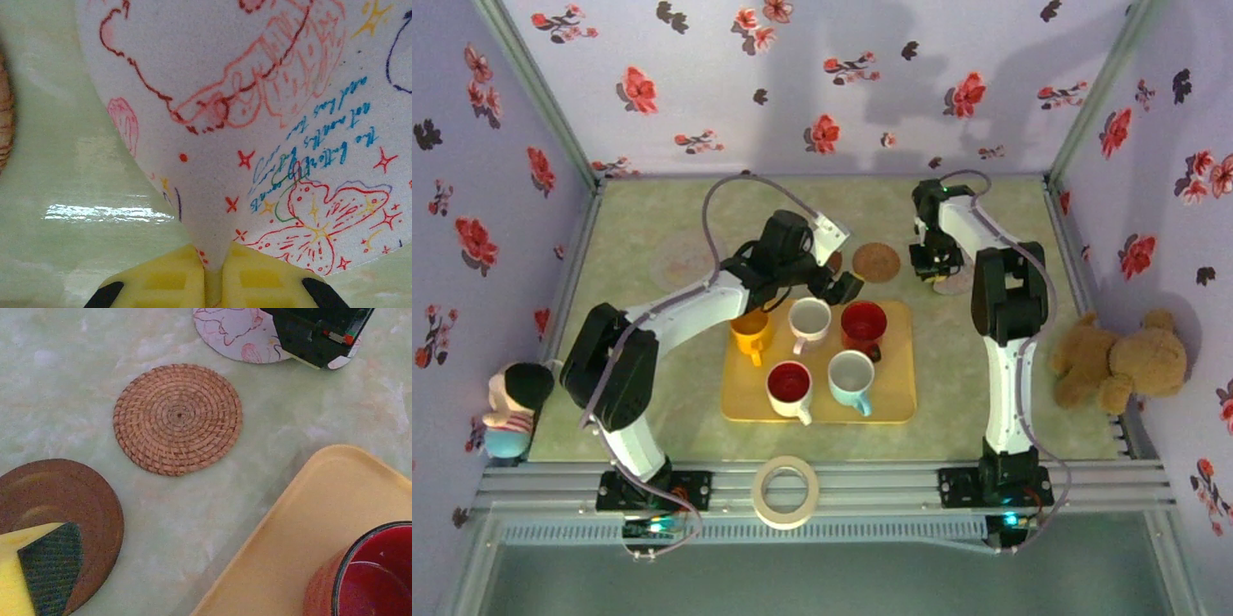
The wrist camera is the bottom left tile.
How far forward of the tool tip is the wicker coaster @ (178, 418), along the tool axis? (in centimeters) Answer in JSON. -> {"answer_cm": 18}
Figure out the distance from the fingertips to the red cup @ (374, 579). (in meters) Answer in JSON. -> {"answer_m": 0.18}
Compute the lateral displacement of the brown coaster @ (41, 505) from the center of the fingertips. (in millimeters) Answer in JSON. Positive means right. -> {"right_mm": -146}
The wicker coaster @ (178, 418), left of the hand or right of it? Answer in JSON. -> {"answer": "left"}
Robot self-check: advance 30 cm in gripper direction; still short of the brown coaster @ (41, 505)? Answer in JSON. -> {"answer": false}
